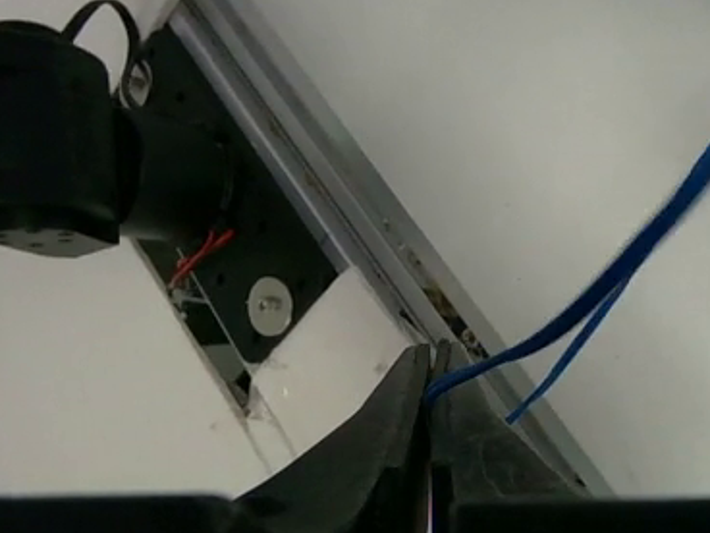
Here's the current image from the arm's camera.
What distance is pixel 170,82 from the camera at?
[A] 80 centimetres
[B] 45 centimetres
B
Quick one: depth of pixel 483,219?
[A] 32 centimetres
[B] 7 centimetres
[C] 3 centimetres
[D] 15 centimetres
A
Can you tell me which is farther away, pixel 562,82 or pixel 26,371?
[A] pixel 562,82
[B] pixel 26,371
B
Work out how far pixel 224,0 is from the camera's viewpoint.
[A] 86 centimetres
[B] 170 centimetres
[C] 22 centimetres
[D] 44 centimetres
D
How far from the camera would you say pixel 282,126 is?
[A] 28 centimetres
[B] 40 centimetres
B
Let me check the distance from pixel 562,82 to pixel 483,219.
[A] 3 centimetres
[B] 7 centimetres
B
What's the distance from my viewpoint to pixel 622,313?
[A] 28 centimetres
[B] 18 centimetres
A
